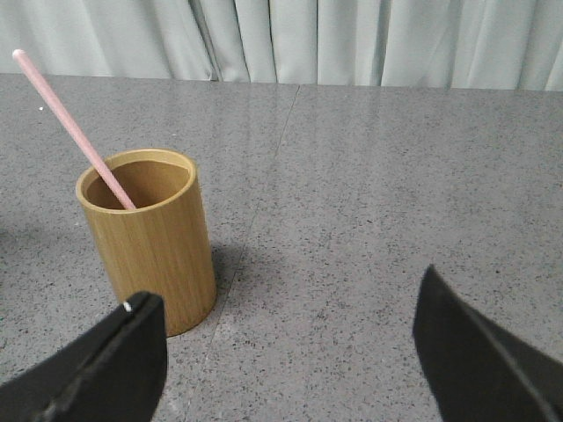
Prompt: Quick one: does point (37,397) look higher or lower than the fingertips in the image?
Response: Point (37,397) is lower in the image.

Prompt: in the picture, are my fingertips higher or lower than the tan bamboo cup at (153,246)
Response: In the picture, the fingertips appear lower than the tan bamboo cup at (153,246).

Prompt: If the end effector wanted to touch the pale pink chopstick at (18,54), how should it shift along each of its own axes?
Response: The hand-frame displacement from the fingertips to the pale pink chopstick at (18,54) is 17.1 cm left, 6.0 cm up and 19.6 cm forward.

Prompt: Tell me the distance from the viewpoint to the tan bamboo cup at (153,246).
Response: In camera coordinates, the tan bamboo cup at (153,246) has a depth of 29.8 cm.

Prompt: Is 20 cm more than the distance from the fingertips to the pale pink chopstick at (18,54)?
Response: No

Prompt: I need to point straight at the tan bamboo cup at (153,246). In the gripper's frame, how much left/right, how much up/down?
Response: The alignment correction needed for the tan bamboo cup at (153,246) in the gripper's own frame is 9.0 cm left and 6.3 cm down.

